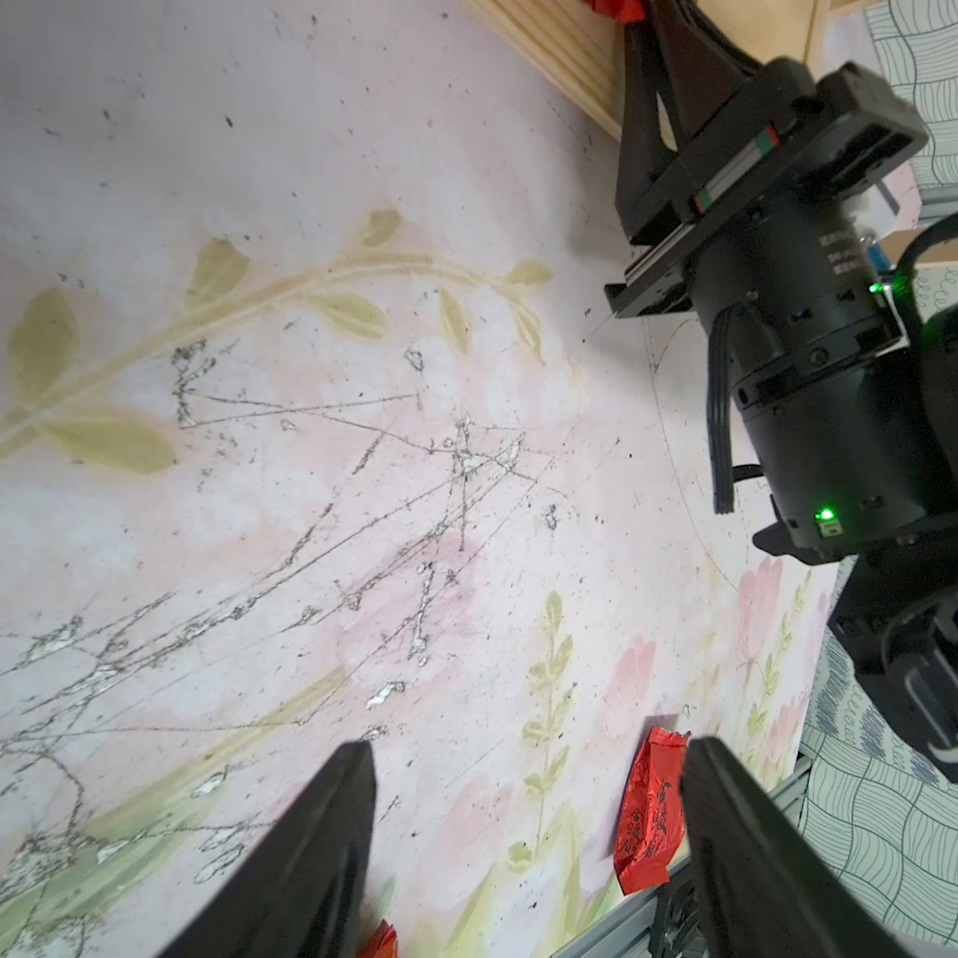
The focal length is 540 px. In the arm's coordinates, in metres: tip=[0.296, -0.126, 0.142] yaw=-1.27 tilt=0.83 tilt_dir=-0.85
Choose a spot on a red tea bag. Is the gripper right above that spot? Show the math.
Red tea bag: pixel (648, 840)
Spot straight below the gripper: (271, 581)
Gap right in the image ≈ 0.224 m
Gap up in the image ≈ -0.231 m
Image right, in the arm's axes = (cos(yaw), sin(yaw)) = (cos(-1.27), sin(-1.27)) = (0.296, -0.955)
Image up, in the arm's axes = (-sin(yaw), cos(yaw)) = (0.955, 0.296)
Move = gap right · image right + gap up · image up = 0.224 · (0.296, -0.955) + (-0.231) · (0.955, 0.296) = (-0.154, -0.282) m
Target = tip + move = (0.296, -0.126) + (-0.154, -0.282) = (0.142, -0.408) m
Length of the move = √((-0.154)² + (-0.282)²) = 0.321 m
Lined up (within 0.02 m)? 0.321 ≥ 0.02, so no
